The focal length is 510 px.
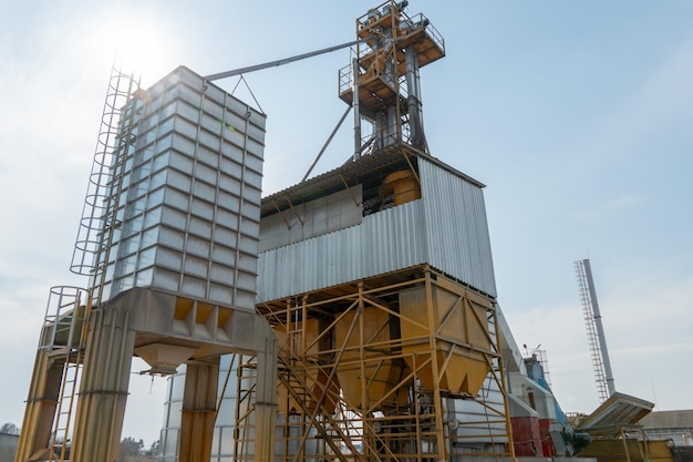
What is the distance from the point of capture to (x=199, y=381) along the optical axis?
53.6 feet

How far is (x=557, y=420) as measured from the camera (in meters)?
34.9

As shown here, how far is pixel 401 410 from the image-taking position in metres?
19.8

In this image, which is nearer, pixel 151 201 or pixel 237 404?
pixel 151 201

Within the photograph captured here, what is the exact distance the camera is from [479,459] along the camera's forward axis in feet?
66.9

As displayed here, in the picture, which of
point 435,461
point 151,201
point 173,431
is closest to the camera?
point 151,201

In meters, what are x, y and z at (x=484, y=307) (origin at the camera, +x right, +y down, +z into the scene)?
(5.62, 3.11, 20.92)

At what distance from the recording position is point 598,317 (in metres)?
57.8

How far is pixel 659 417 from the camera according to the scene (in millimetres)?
57469

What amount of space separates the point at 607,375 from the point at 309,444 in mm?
44345

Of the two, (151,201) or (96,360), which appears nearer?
(96,360)

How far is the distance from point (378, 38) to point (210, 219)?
20270 mm

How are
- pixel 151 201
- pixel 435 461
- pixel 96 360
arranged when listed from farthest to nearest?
1. pixel 435 461
2. pixel 151 201
3. pixel 96 360

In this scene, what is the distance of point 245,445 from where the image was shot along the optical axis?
69.3ft

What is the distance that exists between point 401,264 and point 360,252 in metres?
1.98

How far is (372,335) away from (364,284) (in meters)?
2.09

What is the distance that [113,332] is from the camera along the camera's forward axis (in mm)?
11383

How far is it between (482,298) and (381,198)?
5779 millimetres

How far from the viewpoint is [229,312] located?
14.1 metres

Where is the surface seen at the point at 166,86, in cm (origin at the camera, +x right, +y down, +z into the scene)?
(-525, -420, 1498)

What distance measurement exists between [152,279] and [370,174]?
36.2ft

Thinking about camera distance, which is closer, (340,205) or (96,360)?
(96,360)

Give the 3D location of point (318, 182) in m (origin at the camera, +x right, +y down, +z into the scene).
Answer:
(-1.19, -2.06, 21.67)
